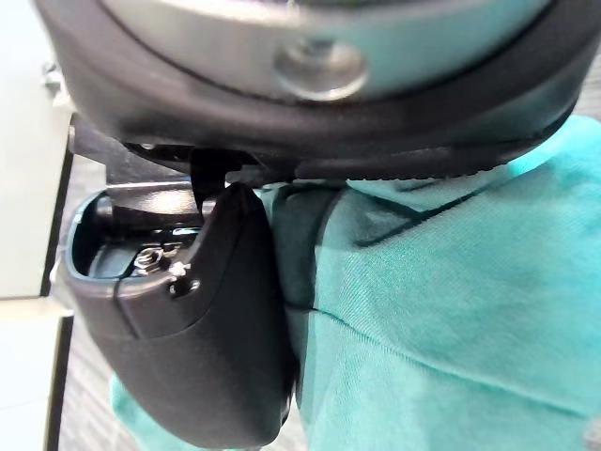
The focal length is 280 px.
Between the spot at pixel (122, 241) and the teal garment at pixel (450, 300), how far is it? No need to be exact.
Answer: 8 centimetres.
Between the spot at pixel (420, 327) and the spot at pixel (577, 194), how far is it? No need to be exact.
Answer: 5 centimetres.
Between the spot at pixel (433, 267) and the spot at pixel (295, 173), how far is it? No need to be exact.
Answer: 4 centimetres.
